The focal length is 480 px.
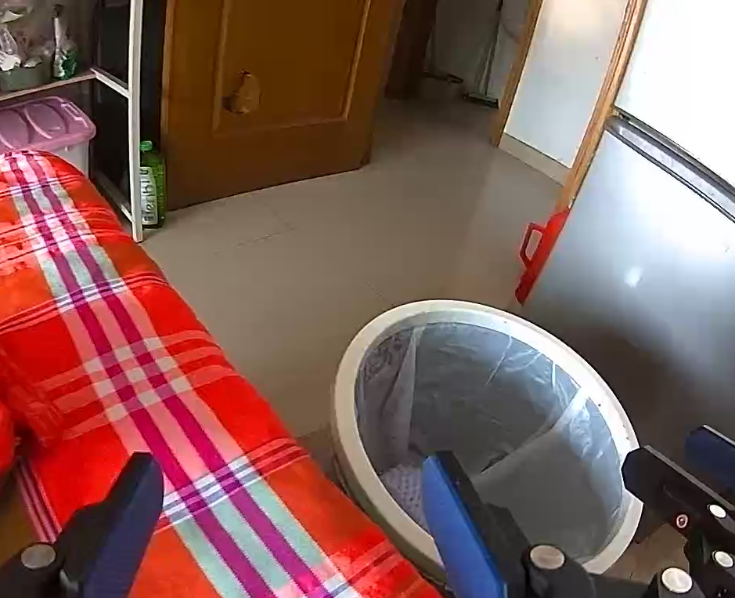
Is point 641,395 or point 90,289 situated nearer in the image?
point 90,289

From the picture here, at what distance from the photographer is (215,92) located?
114.8cm

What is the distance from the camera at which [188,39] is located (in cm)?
99.8

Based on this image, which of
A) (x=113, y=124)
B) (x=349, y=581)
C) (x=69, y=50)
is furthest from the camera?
(x=113, y=124)

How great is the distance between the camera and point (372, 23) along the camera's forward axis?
4.499ft

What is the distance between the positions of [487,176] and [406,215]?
0.723 meters

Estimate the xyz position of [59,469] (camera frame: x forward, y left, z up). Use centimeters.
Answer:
(15.9, 12.5, -6.9)

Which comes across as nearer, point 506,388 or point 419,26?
point 506,388

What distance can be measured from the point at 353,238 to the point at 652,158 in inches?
36.23

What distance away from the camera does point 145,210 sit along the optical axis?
111.9 cm

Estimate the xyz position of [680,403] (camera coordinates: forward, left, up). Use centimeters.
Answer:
(63.8, -50.7, -15.0)

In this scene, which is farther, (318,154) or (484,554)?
(318,154)

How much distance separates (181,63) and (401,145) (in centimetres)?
126.1

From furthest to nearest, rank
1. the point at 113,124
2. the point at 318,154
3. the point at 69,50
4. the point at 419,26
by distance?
1. the point at 419,26
2. the point at 318,154
3. the point at 113,124
4. the point at 69,50

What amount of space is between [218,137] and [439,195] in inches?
34.28

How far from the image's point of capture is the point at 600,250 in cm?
69.4

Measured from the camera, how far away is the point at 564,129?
2.242 m

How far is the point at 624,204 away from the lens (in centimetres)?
64.2

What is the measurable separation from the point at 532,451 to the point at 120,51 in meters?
1.208

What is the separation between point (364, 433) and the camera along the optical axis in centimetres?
38.8

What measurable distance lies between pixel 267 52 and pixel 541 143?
1686 millimetres

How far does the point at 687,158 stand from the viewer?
21.72 inches

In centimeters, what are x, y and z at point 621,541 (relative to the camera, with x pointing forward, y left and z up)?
(25.1, -17.0, -14.8)
